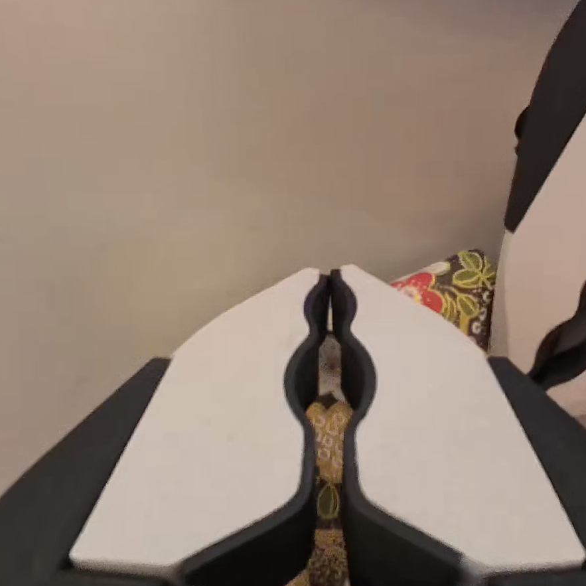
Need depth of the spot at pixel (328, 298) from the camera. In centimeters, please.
Approximately 13 centimeters.

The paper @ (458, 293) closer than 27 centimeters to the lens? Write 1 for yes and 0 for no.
1

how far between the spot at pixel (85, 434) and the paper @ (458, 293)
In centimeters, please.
Around 11 centimeters, point to point.

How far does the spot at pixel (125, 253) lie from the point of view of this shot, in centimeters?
The depth is 18 centimeters.

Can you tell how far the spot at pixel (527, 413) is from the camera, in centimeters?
Somewhere near 8 centimeters.

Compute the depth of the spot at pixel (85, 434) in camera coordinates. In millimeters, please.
82 millimeters from the camera.

